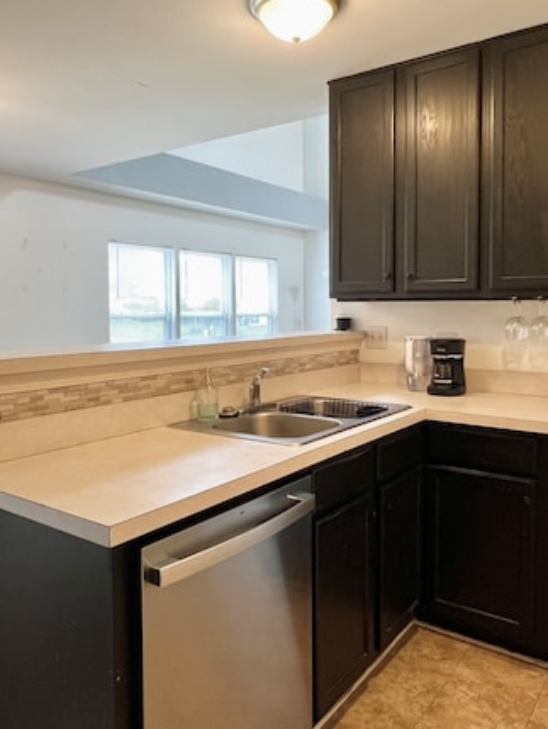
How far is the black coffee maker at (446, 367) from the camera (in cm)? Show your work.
Opposite edges: (446, 337), (446, 396)
Real size: about 26.8 cm
Apparent size = 396 - 337 = 59 px
Focal length: about 570 px
Depth = focal length * real size / apparent size = 570 * 26.8 / 59 = 258.9 cm
